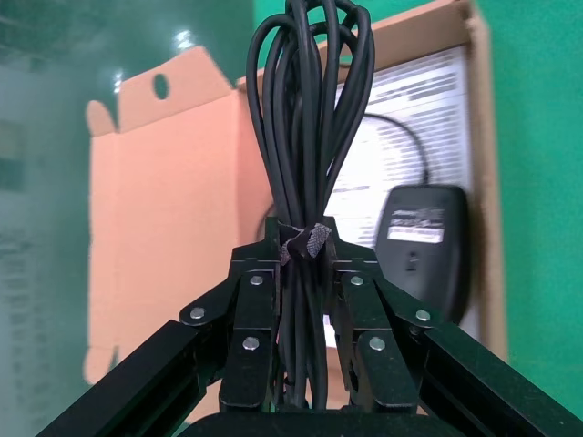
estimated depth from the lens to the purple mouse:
No purple mouse in this image
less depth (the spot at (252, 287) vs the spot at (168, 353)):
The spot at (168, 353)
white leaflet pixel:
(431, 101)
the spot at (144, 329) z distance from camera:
37 cm
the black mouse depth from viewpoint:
23 cm
